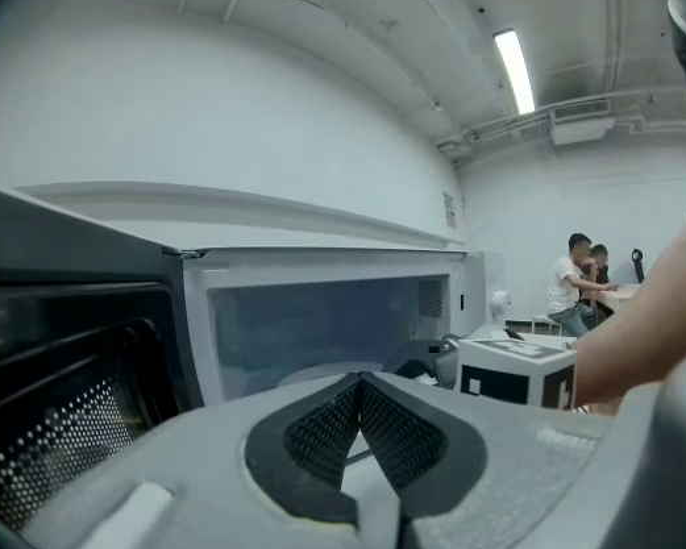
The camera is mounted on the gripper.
Q1. The surface at (332, 216) vs the surface at (366, 457): is the first one farther from the camera? Yes or no?
A1. yes

Q2. The surface at (487, 296) vs the surface at (399, 196): is the first one farther from the camera? Yes or no?
A2. no

Q3. The surface at (453, 282) vs the surface at (515, 240): is the first one farther from the camera? Yes or no?
A3. no

